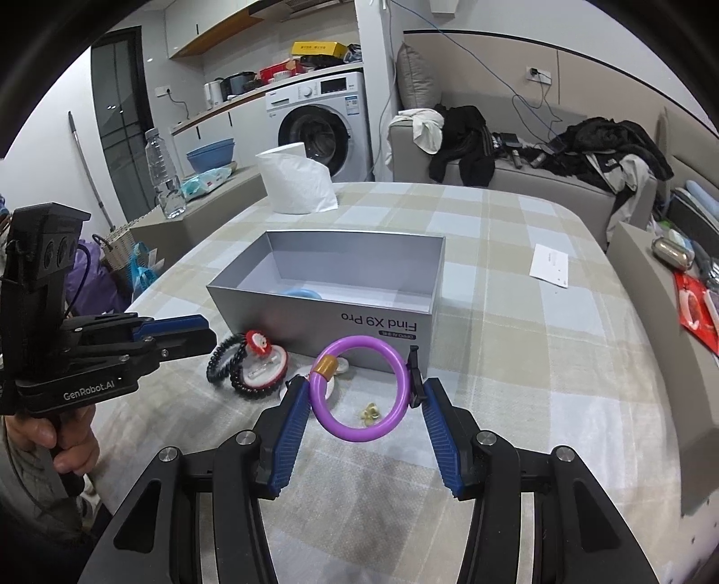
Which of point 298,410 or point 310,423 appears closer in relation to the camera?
point 298,410

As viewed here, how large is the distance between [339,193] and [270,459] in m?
0.53

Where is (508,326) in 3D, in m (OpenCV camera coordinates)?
(0.122, 0.012, 0.219)

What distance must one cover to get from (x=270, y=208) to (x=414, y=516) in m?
0.54

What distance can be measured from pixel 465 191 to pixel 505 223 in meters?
0.15

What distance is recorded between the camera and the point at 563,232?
1.113ft

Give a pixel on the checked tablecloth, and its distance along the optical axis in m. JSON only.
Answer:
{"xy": [517, 360], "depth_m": 0.192}

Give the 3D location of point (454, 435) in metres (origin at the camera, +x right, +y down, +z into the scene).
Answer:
(0.025, 0.036, 0.072)

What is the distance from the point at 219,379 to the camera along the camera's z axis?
0.19 meters

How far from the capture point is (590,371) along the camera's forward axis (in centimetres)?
17.0

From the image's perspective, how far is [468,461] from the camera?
0.205 feet

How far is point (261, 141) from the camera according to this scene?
1.43 metres

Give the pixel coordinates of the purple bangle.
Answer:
[362, 389]

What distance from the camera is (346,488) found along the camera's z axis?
5.46 inches

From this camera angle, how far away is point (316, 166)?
0.45 metres

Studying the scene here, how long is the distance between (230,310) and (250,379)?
6.2 centimetres

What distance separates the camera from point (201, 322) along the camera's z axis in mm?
169

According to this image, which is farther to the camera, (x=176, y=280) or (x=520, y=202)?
(x=520, y=202)

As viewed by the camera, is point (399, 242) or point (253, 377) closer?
point (253, 377)
